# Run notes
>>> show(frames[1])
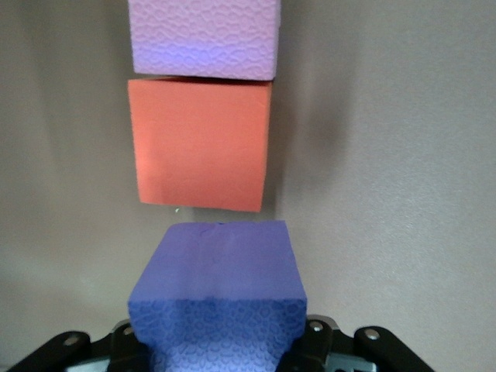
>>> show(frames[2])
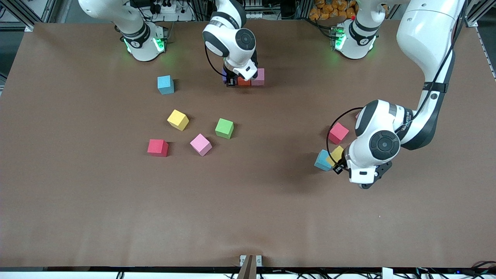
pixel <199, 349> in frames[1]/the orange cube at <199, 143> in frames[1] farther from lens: The orange cube at <199, 143> in frames[1]
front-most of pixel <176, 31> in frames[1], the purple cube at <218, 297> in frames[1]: The purple cube at <218, 297> in frames[1]
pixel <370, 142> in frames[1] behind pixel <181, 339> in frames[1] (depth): 0.079 m
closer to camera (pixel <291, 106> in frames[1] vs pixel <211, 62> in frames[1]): Pixel <211, 62> in frames[1]
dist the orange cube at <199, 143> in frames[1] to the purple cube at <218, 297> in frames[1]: 0.073 m
